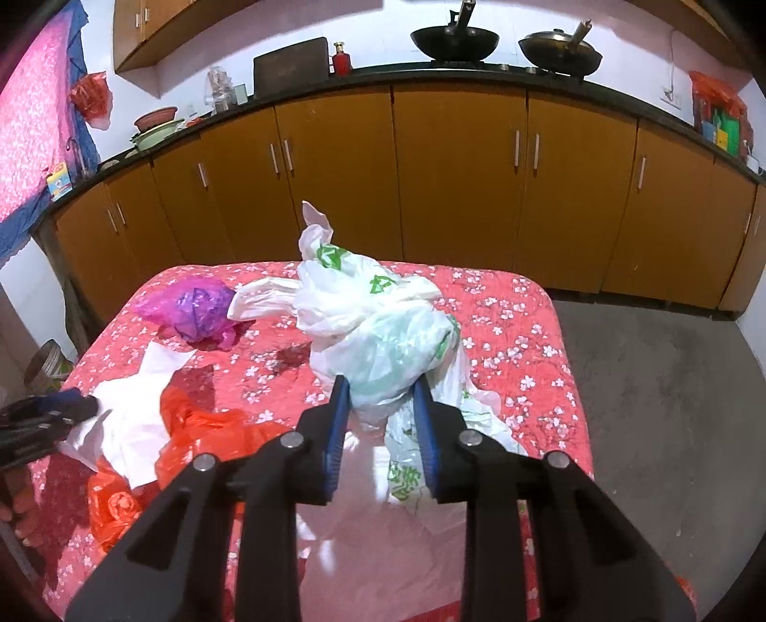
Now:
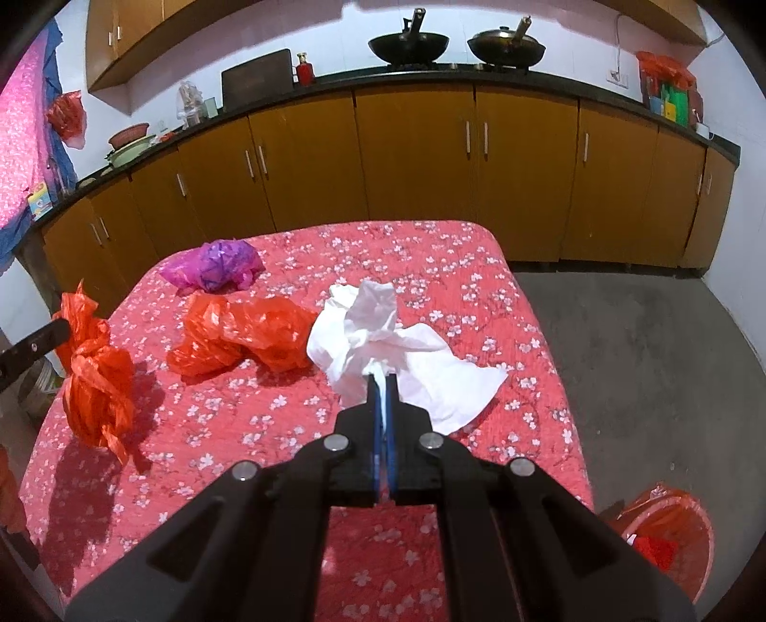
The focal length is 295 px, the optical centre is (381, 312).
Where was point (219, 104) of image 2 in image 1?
[250, 91]
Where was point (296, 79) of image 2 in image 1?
[332, 70]
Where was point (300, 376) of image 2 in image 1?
hidden
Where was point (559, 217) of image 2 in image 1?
[606, 246]
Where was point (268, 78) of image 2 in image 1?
[301, 67]
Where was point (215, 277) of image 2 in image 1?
[190, 332]
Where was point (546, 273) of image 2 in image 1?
[585, 304]
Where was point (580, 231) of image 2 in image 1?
[625, 263]
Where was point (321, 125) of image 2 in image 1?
[354, 122]
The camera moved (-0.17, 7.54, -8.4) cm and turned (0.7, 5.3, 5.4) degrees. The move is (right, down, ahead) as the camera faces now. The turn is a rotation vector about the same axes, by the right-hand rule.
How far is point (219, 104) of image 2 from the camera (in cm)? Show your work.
Match in image 1: (250, 91)
Lens distortion: too large to triangulate
Estimated depth ≈ 115.3 cm
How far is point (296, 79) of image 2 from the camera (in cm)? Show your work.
Match in image 1: (332, 70)
Lens distortion: too large to triangulate
Estimated depth ≈ 111.3 cm
